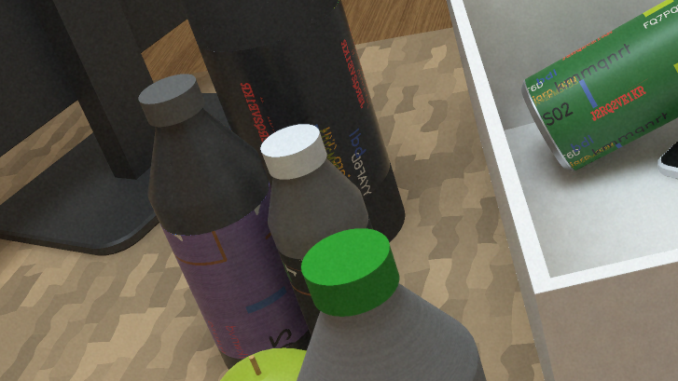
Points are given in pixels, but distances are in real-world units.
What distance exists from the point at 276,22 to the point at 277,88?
0.038 meters

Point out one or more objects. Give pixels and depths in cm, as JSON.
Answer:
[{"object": "bottle", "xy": [219, 224], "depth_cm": 49.2}, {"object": "can", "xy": [636, 78], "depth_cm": 56.8}, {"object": "monitor", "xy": [34, 71], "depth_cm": 72.3}]

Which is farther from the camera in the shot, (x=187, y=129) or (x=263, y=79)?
(x=263, y=79)

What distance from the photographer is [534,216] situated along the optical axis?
1.950 ft

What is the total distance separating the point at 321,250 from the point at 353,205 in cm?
16.1

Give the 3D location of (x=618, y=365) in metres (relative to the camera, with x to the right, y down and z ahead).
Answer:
(0.083, 0.052, 0.288)

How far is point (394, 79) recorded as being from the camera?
0.820m

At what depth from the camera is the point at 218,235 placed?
49.4cm

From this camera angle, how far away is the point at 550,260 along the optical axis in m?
0.554

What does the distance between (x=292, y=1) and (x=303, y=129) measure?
0.282 ft

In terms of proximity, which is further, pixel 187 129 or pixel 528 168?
pixel 528 168

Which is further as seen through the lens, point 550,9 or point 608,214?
point 550,9

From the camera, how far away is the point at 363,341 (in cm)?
31.6

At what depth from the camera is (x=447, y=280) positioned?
0.571 m

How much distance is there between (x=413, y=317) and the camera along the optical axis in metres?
0.323

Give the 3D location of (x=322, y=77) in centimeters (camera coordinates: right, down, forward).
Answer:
(-0.9, -6.4, 55.4)

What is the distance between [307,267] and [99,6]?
0.476m

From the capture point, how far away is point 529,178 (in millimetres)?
631
